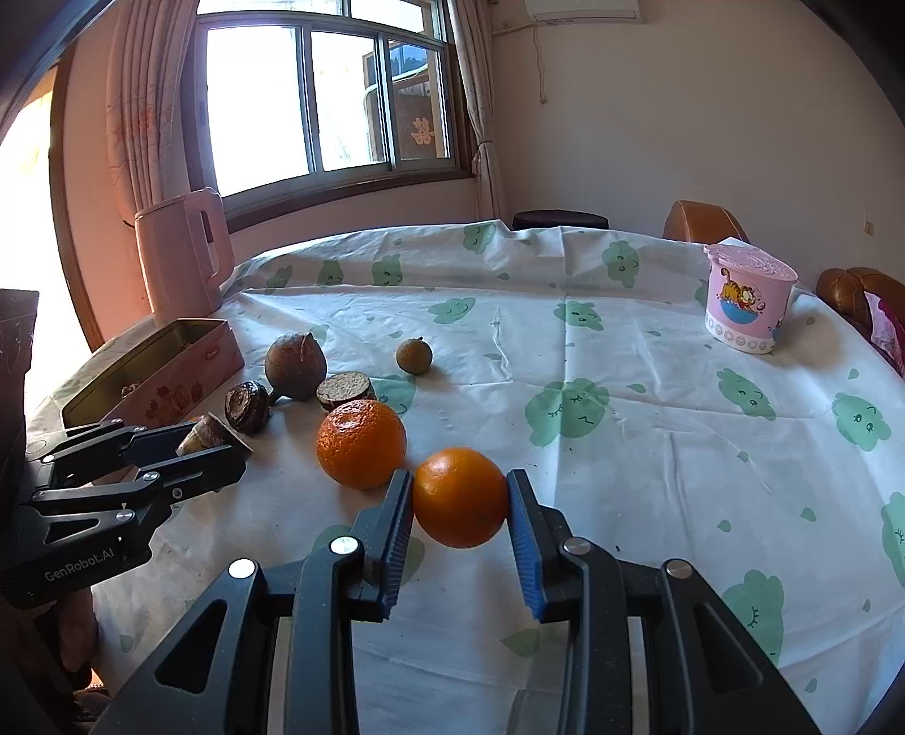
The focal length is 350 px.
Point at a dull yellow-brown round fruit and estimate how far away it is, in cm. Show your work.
Position in the image: (413, 355)
Endpoints: (402, 342), (427, 370)
Span in pixels = √((427 - 402)² + (370 - 342)²) = 38 px
True span ≈ 2.7 cm
Distance = focal length × true span / span in pixels = 350 × 2.7 / 38 = 24.9 cm
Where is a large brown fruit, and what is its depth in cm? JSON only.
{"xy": [293, 363], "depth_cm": 21.4}
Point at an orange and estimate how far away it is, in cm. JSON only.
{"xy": [362, 435], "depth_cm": 15.5}
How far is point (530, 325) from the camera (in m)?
0.299
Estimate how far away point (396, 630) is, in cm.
10.7
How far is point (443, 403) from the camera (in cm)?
21.9
